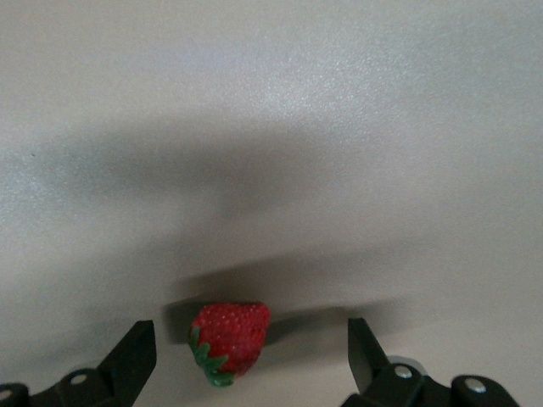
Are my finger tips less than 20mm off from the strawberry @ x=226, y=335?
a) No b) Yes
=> a)
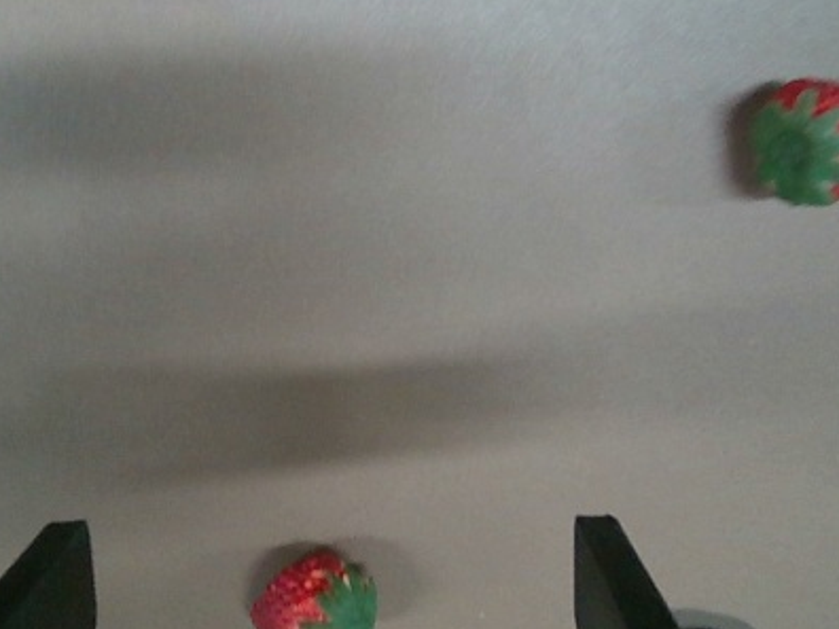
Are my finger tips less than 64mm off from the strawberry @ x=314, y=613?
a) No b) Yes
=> a)
